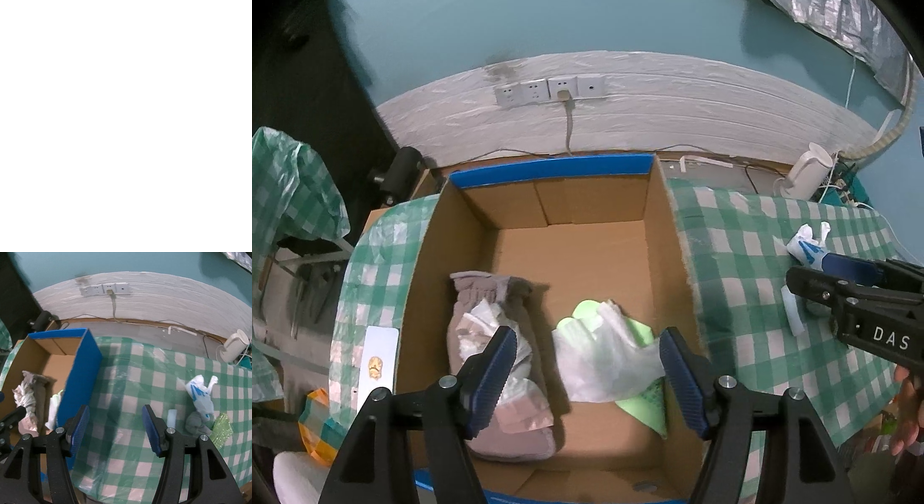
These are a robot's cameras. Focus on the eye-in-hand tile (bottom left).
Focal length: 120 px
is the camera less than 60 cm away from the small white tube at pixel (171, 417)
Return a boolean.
True
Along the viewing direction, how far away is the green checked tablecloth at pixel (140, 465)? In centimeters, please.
~20.4 cm.
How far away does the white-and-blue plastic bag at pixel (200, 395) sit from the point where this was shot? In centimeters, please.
~20.9 cm.
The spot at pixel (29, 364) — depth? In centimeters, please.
~28.0 cm.
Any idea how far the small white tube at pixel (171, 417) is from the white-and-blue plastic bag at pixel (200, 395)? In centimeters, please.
~7.7 cm.
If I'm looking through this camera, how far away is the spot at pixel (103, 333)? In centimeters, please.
~83.8 cm.
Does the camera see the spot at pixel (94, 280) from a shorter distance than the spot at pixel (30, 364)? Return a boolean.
False
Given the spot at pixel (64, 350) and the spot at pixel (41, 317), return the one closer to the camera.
The spot at pixel (64, 350).
